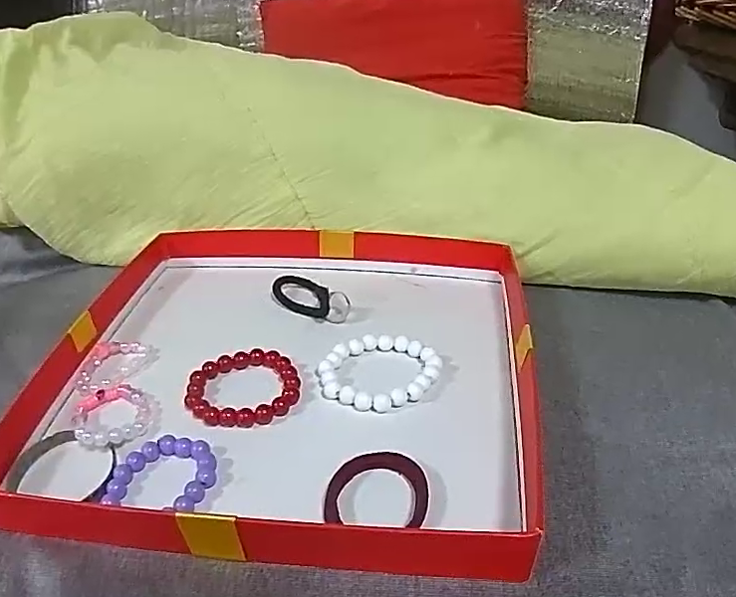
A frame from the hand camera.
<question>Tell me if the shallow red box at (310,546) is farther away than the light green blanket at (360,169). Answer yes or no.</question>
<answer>no</answer>
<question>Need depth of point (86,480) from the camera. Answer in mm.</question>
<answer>Approximately 270mm.</answer>
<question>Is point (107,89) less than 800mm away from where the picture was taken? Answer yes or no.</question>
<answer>yes</answer>
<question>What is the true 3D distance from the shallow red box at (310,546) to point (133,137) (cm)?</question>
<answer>Approximately 37.0cm.</answer>
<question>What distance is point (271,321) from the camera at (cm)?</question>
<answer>The depth is 38.7cm.</answer>
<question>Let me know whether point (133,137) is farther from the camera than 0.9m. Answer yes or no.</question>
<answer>no</answer>
